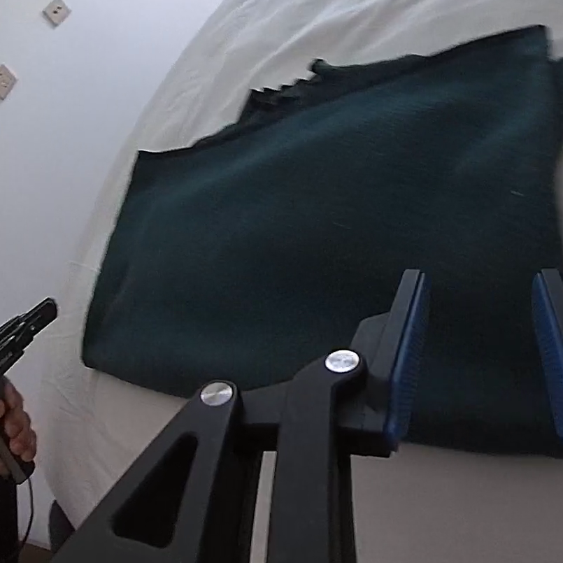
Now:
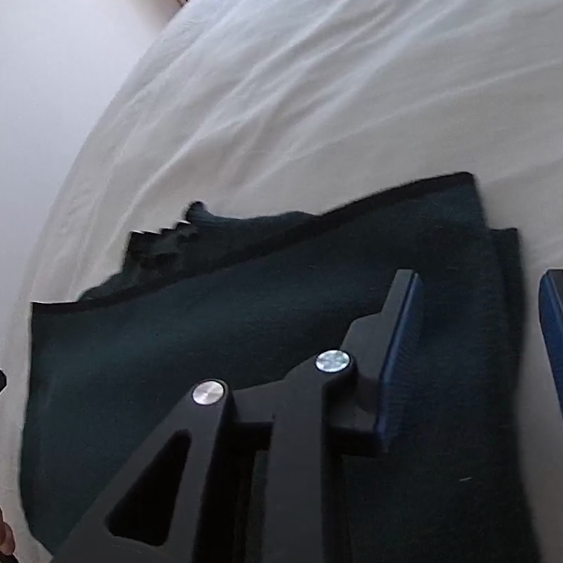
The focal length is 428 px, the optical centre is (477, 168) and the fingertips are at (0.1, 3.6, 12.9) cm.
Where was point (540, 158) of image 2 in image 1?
out of view
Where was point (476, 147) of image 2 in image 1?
[551, 17]
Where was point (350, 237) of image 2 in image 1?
[449, 70]
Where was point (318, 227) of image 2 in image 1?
[426, 65]
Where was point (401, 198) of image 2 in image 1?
[495, 39]
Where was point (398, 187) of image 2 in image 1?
[492, 35]
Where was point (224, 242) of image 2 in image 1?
[346, 81]
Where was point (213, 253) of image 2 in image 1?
[334, 90]
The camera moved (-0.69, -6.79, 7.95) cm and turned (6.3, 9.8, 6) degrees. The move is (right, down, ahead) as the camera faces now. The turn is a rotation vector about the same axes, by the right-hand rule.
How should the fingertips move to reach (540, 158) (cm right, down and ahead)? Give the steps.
Match in image 1: out of view, so can't triangulate
Depth: about 21.4 cm
Right of the camera = (x - centre x) * depth / focal length = (540 - 477) * 21.4 / 428 = 3.1 cm
Down from the camera = (y - centre y) * depth / focal length = (158 - 168) * 21.4 / 428 = -0.5 cm
Offset = (right, down, depth) - fingertips = (3.1, -0.5, 21.4) - (0.1, 3.6, 12.9) = (3.0, -4.1, 8.5) cm
Between the fingers? no
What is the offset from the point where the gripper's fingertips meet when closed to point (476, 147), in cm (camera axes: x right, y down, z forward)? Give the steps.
Match in image 1: (551, 17)
Lens distortion: too large to triangulate
Depth: about 23.2 cm
Right of the camera = (x - centre x) * depth / focal length = (476 - 477) * 23.2 / 428 = -0.1 cm
Down from the camera = (y - centre y) * depth / focal length = (147 - 168) * 23.2 / 428 = -1.1 cm
Offset = (right, down, depth) - fingertips = (-0.1, -1.1, 23.2) - (0.1, 3.6, 12.9) = (-0.2, -4.7, 10.3) cm
Between the fingers? no
